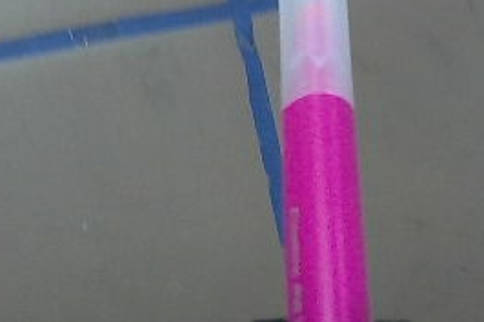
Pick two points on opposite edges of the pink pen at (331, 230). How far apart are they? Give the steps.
True size ≈ 1.5 cm
Edge pixels: (286, 233), (362, 229)
Size in pixels = sqrt((362 - 286)^2 + (233 - 229)^2) = 76 px
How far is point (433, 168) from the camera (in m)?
0.43
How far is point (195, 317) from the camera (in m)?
0.41
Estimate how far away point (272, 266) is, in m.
0.41
